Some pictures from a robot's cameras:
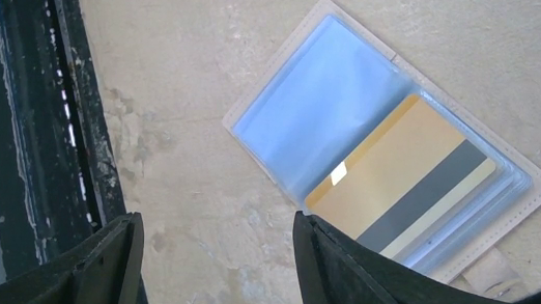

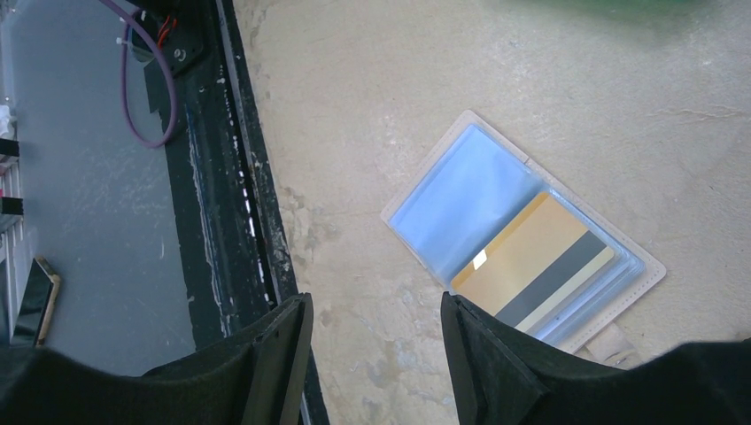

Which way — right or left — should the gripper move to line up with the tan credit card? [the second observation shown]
Right.

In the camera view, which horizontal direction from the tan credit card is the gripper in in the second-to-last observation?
Left.

